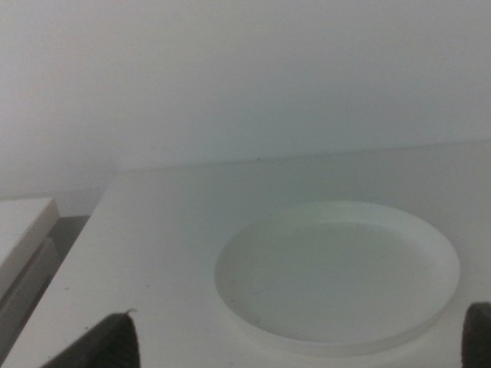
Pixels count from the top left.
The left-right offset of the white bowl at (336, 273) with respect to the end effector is 4 centimeters to the right.
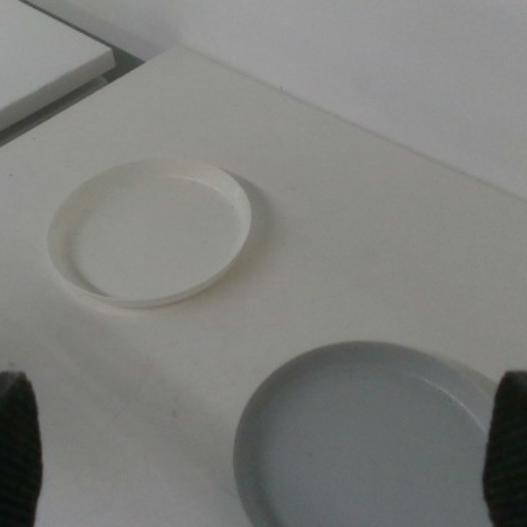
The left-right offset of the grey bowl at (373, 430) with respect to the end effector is 10 centimeters to the right.
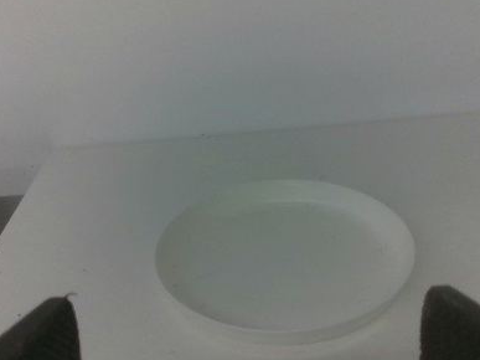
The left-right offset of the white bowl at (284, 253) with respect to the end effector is 4 centimeters to the right.
